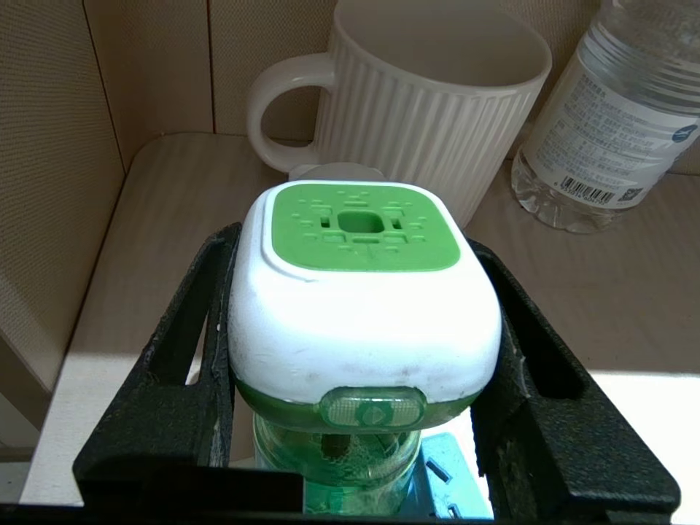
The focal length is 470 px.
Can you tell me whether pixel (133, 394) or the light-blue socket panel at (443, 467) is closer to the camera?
pixel (133, 394)
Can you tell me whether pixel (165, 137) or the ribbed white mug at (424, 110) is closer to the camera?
the ribbed white mug at (424, 110)
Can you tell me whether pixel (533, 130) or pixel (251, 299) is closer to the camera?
pixel (251, 299)
